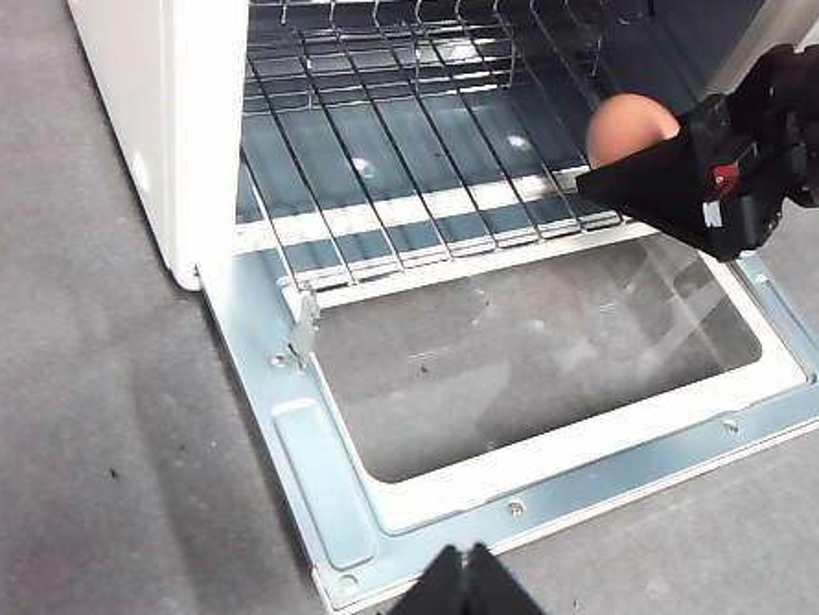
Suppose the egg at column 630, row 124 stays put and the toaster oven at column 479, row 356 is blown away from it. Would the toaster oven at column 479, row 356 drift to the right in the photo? no
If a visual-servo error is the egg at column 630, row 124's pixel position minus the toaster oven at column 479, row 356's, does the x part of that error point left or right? right
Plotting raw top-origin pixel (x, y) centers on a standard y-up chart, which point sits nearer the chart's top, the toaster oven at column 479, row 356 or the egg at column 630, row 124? the toaster oven
